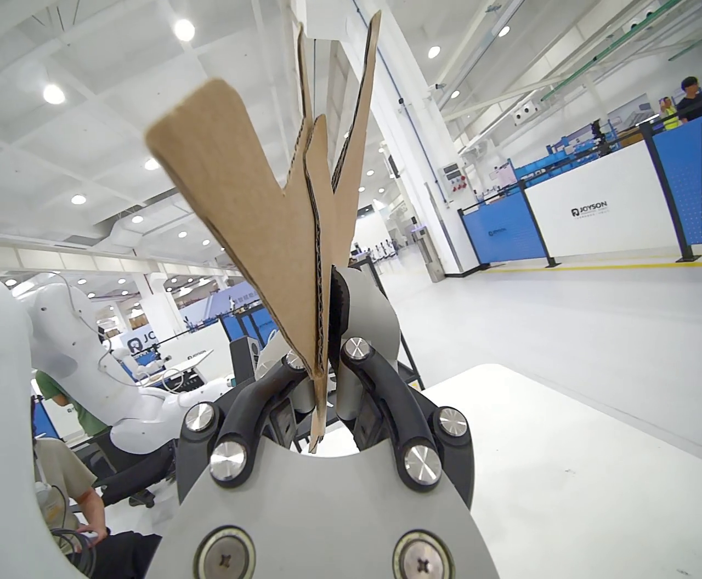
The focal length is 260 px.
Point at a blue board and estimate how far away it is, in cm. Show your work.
Pixel: (503, 232)
Opposite edges: (491, 202), (514, 259)
Span in pixels = √((514 - 491)² + (259 - 202)²) = 61 px
Actual span ≈ 83.1 cm
Distance from the camera = focal length · actual span / span in pixels = 260 · 83.1 / 61 = 354.2 cm
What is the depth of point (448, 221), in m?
3.805
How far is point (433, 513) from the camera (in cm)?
5.0
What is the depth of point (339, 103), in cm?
445.5
